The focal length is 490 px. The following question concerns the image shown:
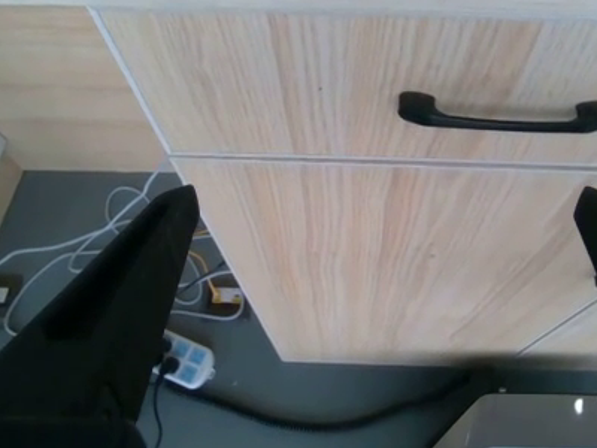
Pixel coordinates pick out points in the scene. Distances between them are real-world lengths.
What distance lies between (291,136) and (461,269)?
310 millimetres

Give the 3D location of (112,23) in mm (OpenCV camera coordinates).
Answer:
(-92, -101, 259)

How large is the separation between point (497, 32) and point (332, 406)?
1050 millimetres

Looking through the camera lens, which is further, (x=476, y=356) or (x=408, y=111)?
(x=476, y=356)

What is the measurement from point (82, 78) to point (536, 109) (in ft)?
3.22

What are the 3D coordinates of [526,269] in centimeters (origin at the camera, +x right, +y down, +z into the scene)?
(25.9, 5.2, 54.0)

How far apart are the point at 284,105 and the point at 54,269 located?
1155 mm

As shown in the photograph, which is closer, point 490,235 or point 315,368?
point 490,235

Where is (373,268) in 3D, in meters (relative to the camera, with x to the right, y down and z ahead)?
(0.086, 0.050, 0.561)

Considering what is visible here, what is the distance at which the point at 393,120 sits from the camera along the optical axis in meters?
0.31

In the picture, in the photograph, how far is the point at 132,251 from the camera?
10.6 centimetres

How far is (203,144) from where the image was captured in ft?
1.15

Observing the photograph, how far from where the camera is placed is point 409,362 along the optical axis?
3.557 feet

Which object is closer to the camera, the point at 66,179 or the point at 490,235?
the point at 490,235

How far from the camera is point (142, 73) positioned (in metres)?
0.29

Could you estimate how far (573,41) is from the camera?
0.24 m

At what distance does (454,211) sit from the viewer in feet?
1.38

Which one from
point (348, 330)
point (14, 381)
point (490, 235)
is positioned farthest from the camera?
point (348, 330)

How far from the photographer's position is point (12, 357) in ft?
0.27

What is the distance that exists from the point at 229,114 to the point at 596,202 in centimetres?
24.4

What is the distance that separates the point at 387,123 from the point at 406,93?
0.03m

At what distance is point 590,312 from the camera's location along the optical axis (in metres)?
0.68

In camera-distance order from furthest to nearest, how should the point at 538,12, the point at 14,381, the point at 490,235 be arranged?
the point at 490,235
the point at 538,12
the point at 14,381
